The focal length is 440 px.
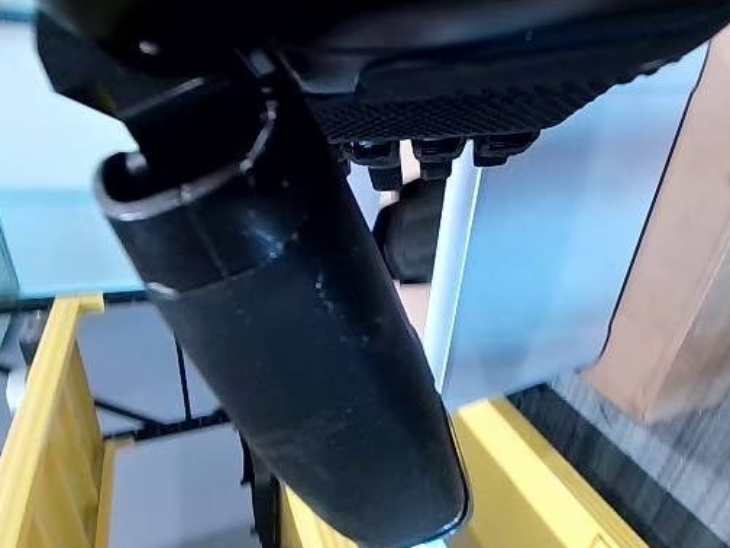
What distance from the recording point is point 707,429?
2.092 feet

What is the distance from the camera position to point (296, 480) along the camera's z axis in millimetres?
76

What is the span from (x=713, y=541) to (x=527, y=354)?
48.3 cm

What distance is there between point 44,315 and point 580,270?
3.731 ft

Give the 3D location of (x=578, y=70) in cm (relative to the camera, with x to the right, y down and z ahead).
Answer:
(2.8, -2.6, 5.6)

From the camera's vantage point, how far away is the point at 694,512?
0.66 m

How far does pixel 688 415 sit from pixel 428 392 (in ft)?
2.62

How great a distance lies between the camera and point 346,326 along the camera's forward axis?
64mm

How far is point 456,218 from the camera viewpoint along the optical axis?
0.42 meters

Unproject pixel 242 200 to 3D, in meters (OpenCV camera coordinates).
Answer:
(-0.014, -0.009, 0.054)

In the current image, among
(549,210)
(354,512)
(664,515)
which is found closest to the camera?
(354,512)

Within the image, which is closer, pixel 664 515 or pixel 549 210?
pixel 549 210

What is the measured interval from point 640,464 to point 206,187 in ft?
3.05

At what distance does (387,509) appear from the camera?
0.255ft

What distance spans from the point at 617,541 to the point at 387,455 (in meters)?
0.71

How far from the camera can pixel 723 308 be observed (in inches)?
19.79

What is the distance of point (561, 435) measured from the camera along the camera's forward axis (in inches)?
35.48

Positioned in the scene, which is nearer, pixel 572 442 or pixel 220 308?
pixel 220 308

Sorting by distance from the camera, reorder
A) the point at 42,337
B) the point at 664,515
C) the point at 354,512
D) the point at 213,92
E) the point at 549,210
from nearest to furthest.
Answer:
the point at 213,92 → the point at 354,512 → the point at 549,210 → the point at 664,515 → the point at 42,337

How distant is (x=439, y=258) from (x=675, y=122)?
340 mm

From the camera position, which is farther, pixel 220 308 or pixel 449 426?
pixel 449 426

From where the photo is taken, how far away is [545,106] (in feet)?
0.22

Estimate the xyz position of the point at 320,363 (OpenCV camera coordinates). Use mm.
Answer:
(-6, 13, 64)
